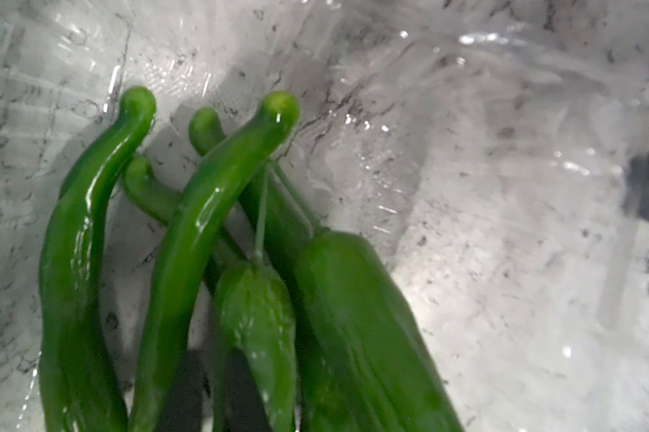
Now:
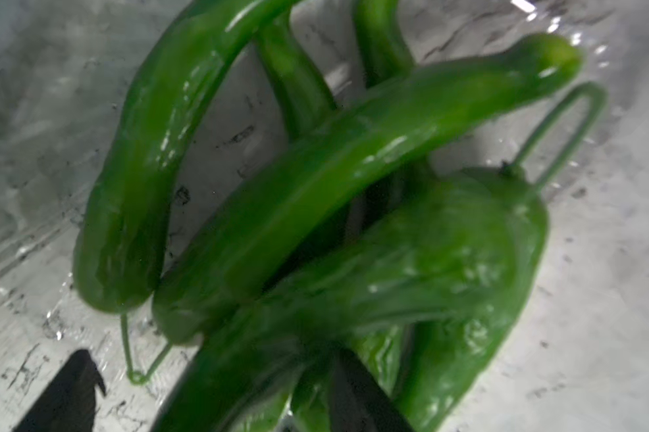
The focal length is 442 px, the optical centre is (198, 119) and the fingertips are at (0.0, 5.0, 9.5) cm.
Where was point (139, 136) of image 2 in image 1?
[55, 301]
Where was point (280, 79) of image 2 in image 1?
[146, 208]
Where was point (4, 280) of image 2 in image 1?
out of view
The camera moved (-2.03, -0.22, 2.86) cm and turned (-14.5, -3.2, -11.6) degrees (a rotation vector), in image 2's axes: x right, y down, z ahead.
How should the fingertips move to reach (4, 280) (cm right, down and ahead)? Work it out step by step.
In image 1: out of view, so can't triangulate
Estimated depth ≈ 12.5 cm
Right of the camera ≈ -5.5 cm
Down from the camera ≈ 4.3 cm
Offset = (right, down, depth) - fingertips = (-5.5, 4.3, 12.5) - (0.0, 5.0, 9.5) = (-5.5, -0.7, 3.0) cm
Between the fingers? no
